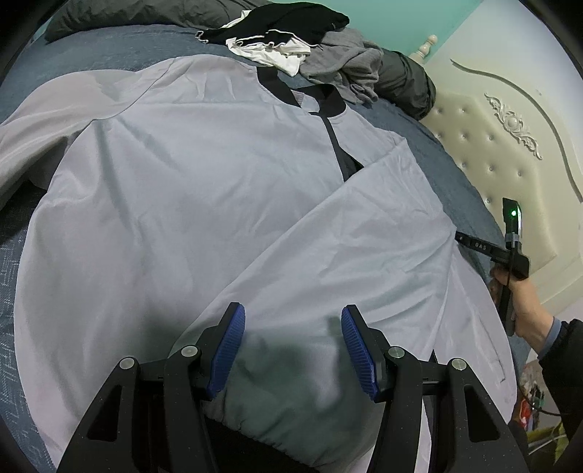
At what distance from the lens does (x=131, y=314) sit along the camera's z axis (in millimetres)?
77

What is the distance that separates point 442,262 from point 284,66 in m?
0.532

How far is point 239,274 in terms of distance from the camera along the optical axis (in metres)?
0.116

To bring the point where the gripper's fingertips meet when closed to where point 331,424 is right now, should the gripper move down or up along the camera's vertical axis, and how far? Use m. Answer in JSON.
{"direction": "down", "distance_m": 0.058}

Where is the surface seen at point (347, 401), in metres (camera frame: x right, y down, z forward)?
(0.030, 0.083, 0.098)

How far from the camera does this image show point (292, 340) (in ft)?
0.355

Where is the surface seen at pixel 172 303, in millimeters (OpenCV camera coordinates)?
(-55, 26, 91)

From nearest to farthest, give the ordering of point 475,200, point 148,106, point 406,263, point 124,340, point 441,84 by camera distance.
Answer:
point 124,340 → point 148,106 → point 406,263 → point 475,200 → point 441,84

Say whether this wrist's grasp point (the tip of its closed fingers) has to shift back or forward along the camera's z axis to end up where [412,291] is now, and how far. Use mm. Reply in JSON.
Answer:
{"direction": "forward", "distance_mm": 30}

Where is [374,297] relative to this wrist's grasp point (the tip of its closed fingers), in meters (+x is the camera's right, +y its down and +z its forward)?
(0.056, -0.001, 0.014)

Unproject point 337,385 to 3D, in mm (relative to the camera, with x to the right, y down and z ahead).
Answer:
(24, 74, 102)

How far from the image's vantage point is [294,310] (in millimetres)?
117

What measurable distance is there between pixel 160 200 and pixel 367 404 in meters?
0.160

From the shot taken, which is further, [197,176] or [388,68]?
[388,68]

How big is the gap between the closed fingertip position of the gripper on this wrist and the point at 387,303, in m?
0.070

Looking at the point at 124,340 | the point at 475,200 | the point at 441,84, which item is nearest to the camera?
the point at 124,340

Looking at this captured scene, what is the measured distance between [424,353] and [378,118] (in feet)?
2.130

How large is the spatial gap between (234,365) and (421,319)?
0.463 ft

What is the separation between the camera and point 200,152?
0.128 metres

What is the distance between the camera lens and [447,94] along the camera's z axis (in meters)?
0.706

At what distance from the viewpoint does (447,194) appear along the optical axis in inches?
18.89

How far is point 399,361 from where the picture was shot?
0.219ft

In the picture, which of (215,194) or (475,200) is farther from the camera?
(475,200)

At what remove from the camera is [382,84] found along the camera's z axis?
73.5 cm

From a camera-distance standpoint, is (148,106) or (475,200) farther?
(475,200)

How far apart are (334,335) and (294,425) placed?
5.5 cm

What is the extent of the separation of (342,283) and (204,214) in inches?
3.68
